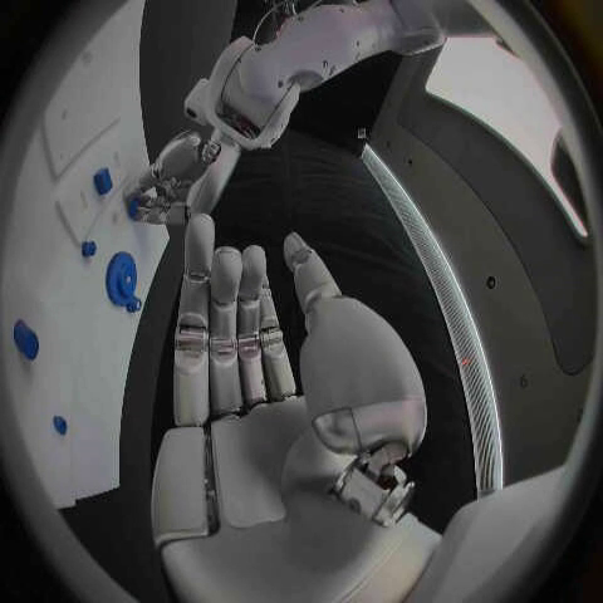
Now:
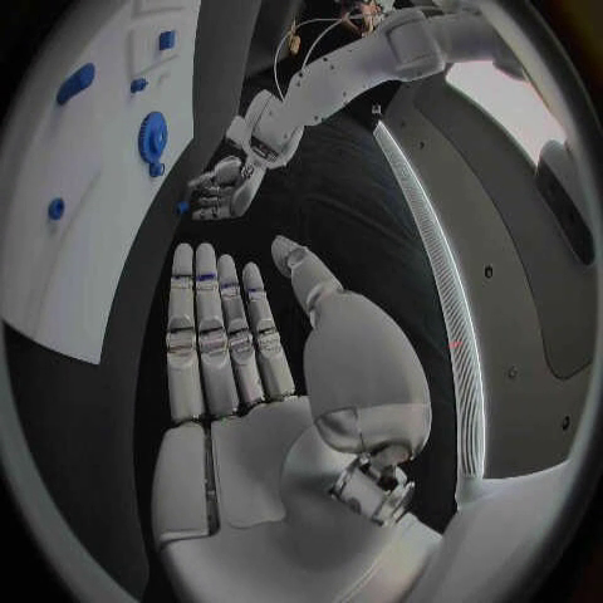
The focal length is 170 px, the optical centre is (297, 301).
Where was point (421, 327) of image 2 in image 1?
[428, 358]
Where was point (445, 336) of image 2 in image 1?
[453, 357]
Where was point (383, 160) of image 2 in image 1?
[375, 186]
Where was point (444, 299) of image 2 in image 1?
[449, 320]
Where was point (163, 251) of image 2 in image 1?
[158, 359]
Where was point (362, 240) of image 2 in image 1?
[360, 282]
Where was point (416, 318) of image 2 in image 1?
[422, 350]
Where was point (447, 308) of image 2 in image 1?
[453, 328]
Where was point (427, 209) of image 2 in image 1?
[424, 229]
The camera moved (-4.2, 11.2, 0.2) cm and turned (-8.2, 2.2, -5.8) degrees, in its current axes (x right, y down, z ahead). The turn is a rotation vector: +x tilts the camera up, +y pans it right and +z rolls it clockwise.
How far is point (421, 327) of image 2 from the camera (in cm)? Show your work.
Match in image 1: (428, 358)
Lens distortion: too large to triangulate
Estimated depth: about 100.2 cm
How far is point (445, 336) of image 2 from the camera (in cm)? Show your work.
Match in image 1: (453, 357)
Lens distortion: too large to triangulate
Estimated depth: about 109.2 cm
